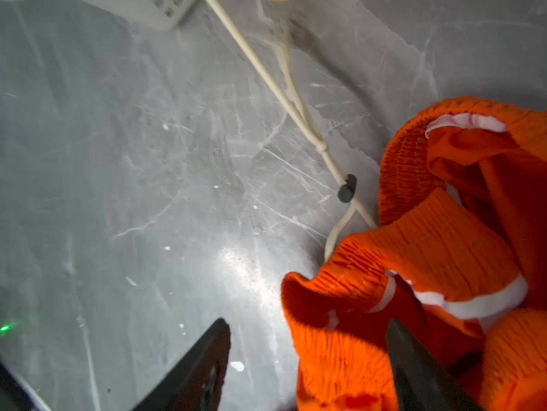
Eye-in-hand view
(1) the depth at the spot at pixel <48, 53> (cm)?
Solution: about 25.4 centimetres
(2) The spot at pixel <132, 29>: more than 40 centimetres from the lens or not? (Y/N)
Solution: N
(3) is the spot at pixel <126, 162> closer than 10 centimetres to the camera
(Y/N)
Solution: N
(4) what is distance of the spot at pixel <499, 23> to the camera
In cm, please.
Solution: about 13.8 centimetres
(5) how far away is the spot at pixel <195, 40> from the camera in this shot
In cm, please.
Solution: about 20.8 centimetres
